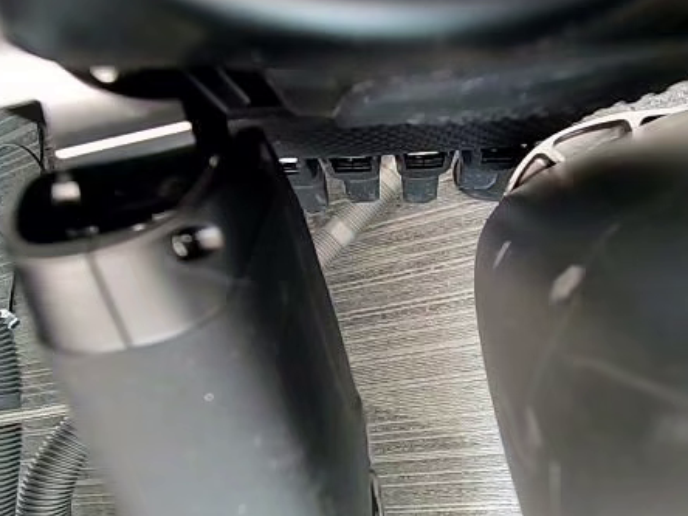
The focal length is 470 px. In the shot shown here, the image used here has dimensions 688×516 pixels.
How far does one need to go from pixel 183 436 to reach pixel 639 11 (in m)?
0.068

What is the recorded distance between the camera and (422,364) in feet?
2.176

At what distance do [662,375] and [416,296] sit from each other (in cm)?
58.3

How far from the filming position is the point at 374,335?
68.3cm

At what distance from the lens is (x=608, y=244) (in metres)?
0.105

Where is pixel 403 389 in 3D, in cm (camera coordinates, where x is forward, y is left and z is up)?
(67.7, -8.8, -19.5)

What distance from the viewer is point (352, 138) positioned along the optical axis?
0.087m

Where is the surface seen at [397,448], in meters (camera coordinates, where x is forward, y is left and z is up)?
(0.690, -0.081, -0.289)

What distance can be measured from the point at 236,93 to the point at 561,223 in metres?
0.092

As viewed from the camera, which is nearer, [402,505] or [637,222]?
[637,222]

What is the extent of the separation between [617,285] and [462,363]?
1.895 ft

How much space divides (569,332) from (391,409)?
24.65 inches

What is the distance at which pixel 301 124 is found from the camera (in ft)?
0.267

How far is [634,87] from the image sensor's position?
0.199 ft

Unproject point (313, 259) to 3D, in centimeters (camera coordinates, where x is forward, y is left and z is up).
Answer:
(7.5, 0.5, 0.0)

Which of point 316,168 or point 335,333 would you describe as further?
point 316,168

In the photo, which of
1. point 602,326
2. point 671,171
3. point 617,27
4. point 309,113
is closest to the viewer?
point 617,27

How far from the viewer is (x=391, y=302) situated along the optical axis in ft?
2.197

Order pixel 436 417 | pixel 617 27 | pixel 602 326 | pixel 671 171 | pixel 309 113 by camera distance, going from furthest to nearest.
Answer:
1. pixel 436 417
2. pixel 671 171
3. pixel 602 326
4. pixel 309 113
5. pixel 617 27

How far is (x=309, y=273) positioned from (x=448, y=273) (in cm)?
58.6

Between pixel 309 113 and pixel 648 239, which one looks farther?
pixel 648 239

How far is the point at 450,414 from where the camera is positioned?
25.86 inches

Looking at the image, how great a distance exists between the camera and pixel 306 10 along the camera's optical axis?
4.8cm
